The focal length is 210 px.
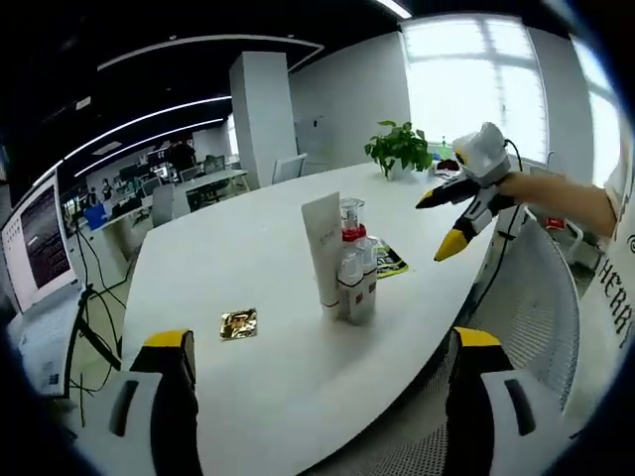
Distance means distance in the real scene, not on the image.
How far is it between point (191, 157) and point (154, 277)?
11.998 feet

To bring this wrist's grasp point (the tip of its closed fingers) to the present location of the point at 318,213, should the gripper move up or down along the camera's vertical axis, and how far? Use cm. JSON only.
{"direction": "up", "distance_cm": 7.7}

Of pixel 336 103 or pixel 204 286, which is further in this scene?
pixel 336 103

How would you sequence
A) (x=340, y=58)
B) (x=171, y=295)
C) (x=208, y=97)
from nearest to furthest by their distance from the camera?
1. (x=171, y=295)
2. (x=340, y=58)
3. (x=208, y=97)

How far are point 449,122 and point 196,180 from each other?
3325mm

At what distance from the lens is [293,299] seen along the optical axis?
357 mm

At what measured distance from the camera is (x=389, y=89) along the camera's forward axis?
211.4cm

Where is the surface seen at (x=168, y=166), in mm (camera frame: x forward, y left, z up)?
(3507, 3393, 1571)

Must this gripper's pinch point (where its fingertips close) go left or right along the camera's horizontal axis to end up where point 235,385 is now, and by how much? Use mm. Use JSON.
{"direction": "left", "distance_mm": 111}

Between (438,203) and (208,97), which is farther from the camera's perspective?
(208,97)

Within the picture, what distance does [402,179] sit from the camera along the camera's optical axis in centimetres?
106.6

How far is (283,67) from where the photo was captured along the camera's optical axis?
2.349 m

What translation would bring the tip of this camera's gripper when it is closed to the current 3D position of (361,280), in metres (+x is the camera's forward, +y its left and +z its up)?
(0.138, -0.053, -0.004)

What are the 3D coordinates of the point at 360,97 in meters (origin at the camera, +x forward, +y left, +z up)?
(2.451, -0.540, 1.970)

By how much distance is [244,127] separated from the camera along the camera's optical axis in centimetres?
253.7

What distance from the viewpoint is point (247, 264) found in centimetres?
47.6

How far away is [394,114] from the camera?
2.245 m

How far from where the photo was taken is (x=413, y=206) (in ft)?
2.300

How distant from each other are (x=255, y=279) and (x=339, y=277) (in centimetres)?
23.0

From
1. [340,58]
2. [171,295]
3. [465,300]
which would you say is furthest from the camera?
[340,58]

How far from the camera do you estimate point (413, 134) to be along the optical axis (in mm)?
1014

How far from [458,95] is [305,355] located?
2.684m

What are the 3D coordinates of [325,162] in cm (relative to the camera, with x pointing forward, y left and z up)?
(339.1, -6.0, 127.1)

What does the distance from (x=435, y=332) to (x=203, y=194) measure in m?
3.617

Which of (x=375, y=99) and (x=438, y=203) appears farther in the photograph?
(x=375, y=99)

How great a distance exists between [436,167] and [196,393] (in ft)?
4.850

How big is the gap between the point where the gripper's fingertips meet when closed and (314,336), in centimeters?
18.3
